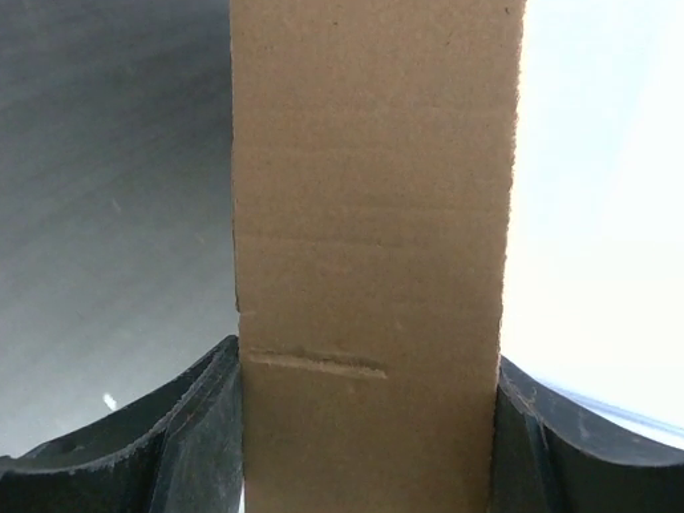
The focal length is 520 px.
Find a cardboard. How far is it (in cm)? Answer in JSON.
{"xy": [375, 68], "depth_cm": 9.3}
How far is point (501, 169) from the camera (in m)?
0.092
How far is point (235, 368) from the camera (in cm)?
11.3
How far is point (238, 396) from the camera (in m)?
0.114
